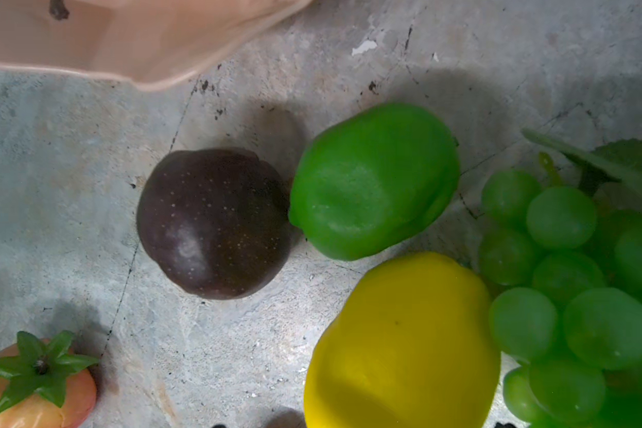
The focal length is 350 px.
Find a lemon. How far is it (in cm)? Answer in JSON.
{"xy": [403, 369], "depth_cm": 10.3}
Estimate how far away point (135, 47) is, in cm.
13.7
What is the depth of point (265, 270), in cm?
14.1
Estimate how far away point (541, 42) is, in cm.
13.4
